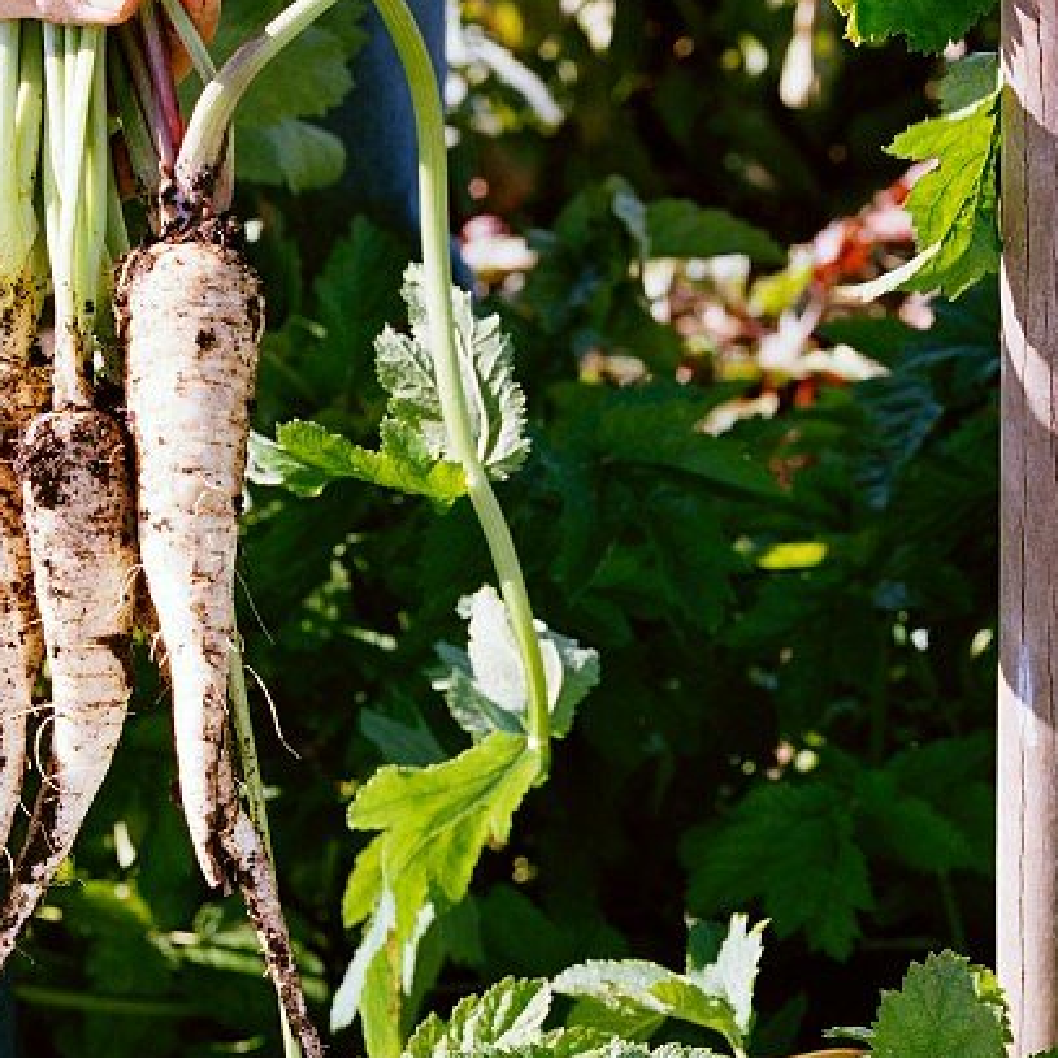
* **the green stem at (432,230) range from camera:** 4.4 feet
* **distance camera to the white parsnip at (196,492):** 4.4 feet
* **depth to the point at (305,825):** 6.3 feet
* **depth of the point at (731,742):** 6.1 feet
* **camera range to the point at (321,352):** 6.0 feet
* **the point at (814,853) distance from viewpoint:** 5.5 feet
